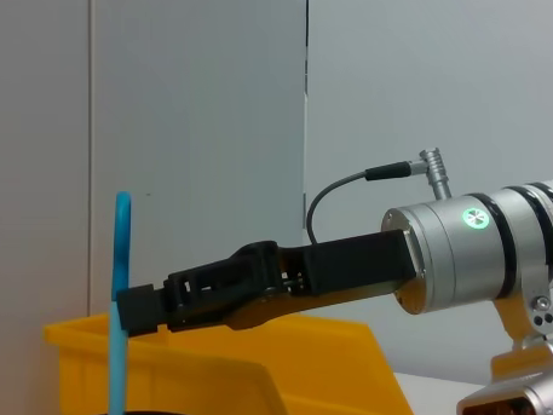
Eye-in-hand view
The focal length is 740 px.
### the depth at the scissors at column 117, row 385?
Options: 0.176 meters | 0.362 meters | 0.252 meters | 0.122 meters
0.362 meters

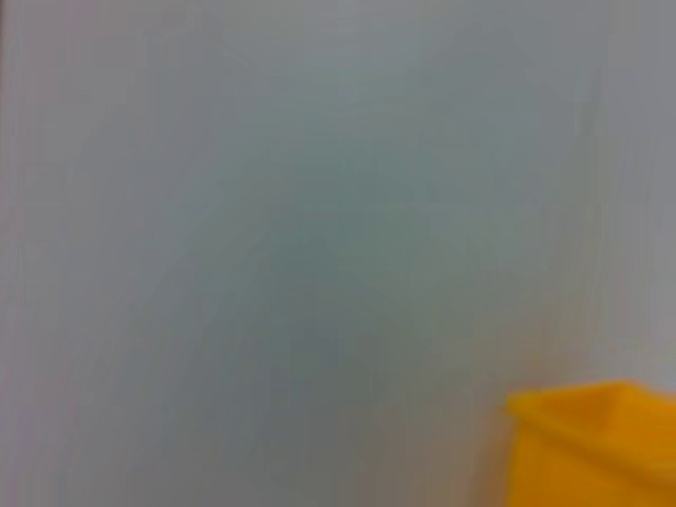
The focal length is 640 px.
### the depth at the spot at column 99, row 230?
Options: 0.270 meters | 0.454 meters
0.270 meters

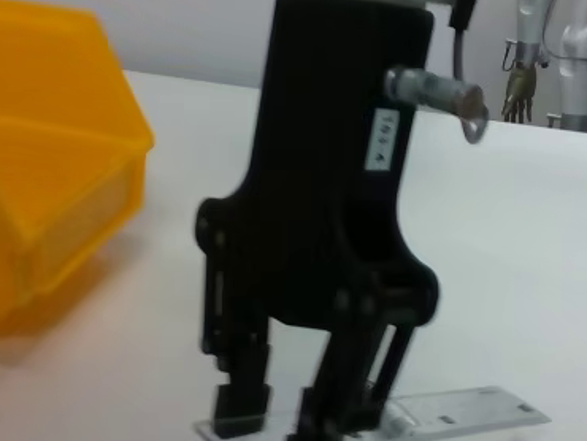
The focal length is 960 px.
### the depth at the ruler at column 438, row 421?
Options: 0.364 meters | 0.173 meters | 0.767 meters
0.364 meters

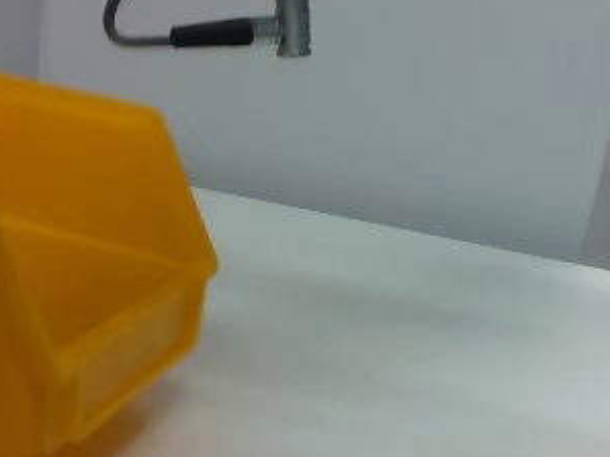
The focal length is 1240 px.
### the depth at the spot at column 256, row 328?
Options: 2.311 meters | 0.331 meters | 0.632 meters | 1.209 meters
0.632 meters

